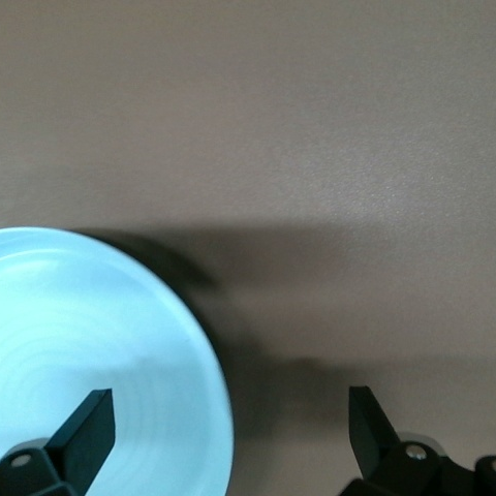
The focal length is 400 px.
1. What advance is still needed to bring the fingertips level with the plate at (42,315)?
35 mm.
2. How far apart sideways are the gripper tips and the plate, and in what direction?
95 mm to the left.
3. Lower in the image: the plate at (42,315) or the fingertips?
The fingertips.
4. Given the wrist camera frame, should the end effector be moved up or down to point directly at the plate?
Up.
